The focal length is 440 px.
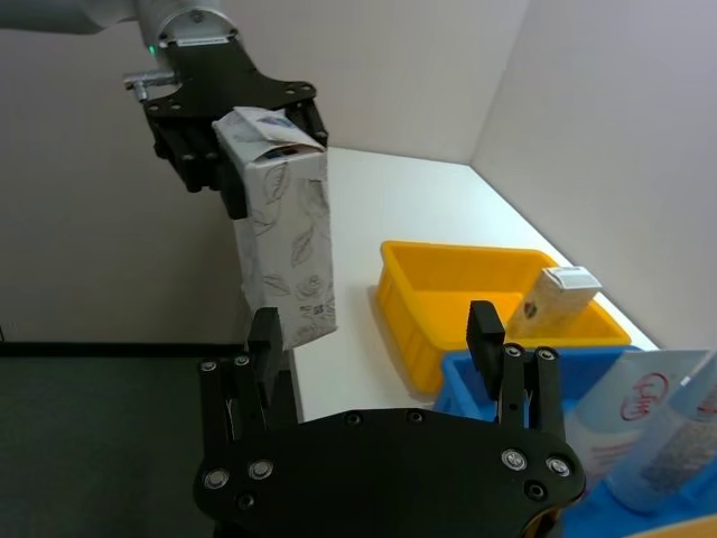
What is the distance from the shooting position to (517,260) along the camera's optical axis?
56.8 cm

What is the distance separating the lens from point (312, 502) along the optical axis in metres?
0.097

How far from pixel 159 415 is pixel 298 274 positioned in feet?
3.607

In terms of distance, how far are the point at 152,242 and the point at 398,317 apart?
78.0cm

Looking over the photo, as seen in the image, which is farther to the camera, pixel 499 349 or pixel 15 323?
pixel 15 323

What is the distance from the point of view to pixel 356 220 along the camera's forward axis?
0.711m

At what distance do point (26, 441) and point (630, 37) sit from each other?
1427mm

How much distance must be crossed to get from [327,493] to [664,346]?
66.7 cm

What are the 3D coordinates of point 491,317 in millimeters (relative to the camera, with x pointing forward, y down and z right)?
(172, 20, 51)

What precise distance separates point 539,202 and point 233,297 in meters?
0.792

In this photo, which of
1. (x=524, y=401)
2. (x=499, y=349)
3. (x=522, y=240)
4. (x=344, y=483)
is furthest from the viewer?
(x=522, y=240)

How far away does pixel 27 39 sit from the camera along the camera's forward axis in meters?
0.757

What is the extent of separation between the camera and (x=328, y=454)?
108 millimetres

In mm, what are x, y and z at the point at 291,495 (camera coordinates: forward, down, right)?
(99, 52, -15)

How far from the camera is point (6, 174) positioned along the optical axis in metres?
0.883

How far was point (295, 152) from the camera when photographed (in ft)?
0.562

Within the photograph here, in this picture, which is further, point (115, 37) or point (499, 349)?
point (115, 37)

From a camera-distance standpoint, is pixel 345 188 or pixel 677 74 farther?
pixel 345 188

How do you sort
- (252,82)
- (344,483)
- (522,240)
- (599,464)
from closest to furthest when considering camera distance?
(344,483)
(252,82)
(599,464)
(522,240)

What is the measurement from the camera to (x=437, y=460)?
10.6 centimetres

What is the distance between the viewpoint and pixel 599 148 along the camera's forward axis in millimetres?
707

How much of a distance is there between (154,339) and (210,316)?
6.91 inches

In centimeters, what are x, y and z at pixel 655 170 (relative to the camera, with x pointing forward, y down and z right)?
(61.7, -13.7, 41.8)
